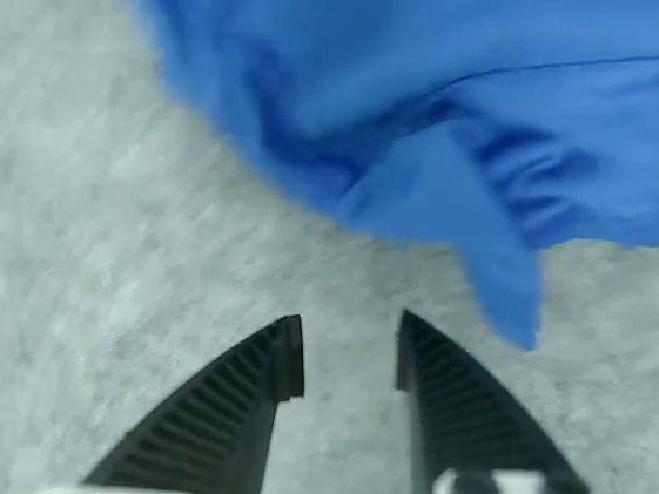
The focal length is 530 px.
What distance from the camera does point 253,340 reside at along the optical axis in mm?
120

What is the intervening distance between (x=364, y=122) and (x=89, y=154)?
10.1cm

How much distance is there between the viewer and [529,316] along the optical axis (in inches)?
7.46

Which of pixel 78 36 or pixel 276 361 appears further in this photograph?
pixel 78 36

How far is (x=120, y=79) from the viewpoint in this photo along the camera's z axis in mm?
191

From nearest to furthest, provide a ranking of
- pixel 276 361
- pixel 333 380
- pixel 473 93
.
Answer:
pixel 276 361
pixel 473 93
pixel 333 380

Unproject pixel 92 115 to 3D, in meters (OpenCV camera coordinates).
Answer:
(-0.086, -0.048, 0.194)

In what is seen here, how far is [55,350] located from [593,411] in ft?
0.67

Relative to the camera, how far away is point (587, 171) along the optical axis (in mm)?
176

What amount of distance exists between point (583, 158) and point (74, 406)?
0.685ft

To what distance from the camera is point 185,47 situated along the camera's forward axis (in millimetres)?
184

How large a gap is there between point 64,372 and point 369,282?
12.4cm

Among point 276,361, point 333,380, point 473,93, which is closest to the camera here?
point 276,361

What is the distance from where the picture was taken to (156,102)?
0.19 m

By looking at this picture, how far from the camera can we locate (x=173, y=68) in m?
0.19

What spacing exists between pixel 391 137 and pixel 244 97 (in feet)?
0.17

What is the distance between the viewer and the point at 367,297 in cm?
19.6

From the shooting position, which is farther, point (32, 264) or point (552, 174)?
point (32, 264)

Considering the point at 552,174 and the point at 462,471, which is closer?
the point at 462,471

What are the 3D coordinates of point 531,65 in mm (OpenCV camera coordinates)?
(66, -60, 174)

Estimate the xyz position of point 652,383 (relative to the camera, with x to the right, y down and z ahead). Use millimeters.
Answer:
(115, 48, 189)

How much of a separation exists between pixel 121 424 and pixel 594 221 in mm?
191

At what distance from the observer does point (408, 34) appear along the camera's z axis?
0.562 ft
